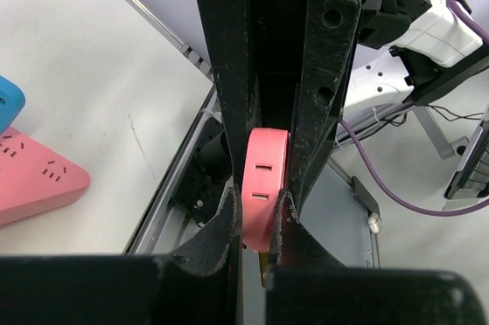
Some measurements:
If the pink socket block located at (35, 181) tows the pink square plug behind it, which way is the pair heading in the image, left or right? Left.
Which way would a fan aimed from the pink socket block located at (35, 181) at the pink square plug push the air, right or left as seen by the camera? Right.
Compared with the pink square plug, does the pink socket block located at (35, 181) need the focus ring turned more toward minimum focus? No.
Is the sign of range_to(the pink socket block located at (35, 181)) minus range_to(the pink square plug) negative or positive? Positive.
